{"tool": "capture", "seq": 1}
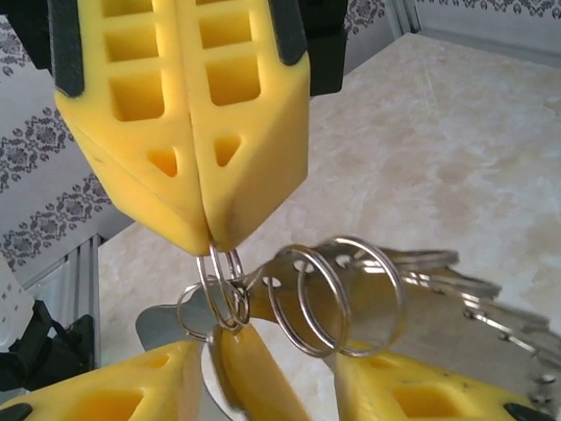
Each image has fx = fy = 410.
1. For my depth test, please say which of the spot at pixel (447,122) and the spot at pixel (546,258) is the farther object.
spot at pixel (447,122)
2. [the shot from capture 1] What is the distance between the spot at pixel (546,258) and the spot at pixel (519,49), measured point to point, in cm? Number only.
37.6
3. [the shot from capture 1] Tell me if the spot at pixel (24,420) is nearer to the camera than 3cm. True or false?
false
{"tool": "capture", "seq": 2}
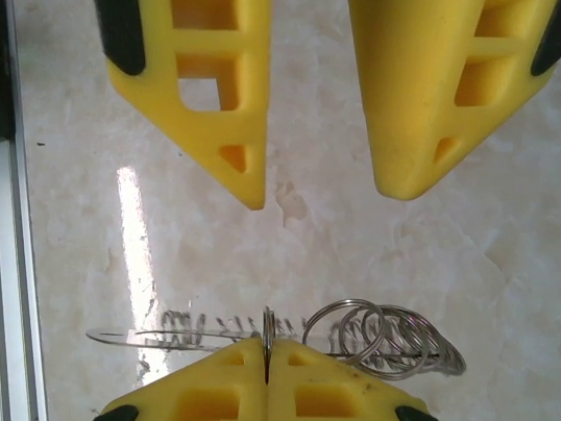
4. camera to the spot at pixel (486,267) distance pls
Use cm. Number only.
37.6
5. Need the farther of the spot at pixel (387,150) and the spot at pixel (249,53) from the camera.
spot at pixel (387,150)
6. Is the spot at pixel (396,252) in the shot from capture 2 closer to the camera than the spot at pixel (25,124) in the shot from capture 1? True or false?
true
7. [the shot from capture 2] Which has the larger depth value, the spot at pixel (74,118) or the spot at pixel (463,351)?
spot at pixel (74,118)
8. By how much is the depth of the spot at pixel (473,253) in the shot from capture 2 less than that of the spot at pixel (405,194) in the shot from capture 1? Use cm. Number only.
11.9
